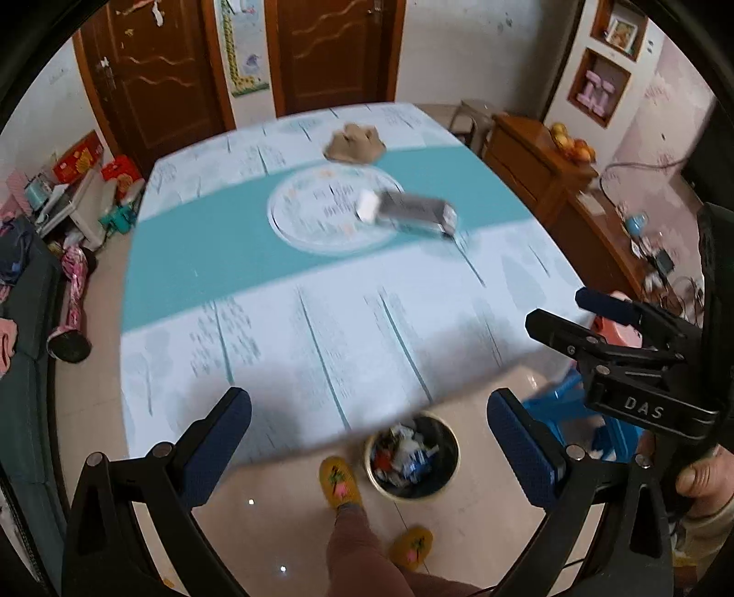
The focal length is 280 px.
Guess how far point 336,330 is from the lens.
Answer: about 29.3 cm
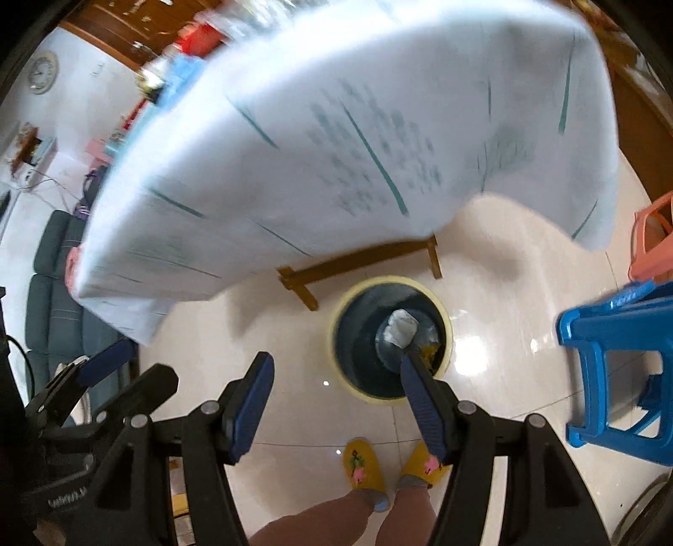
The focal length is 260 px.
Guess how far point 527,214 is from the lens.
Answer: about 57.5 cm
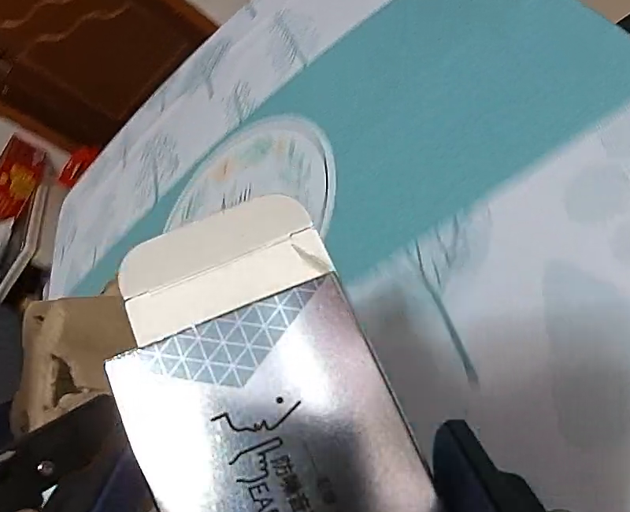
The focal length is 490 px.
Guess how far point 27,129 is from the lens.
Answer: about 184.3 cm
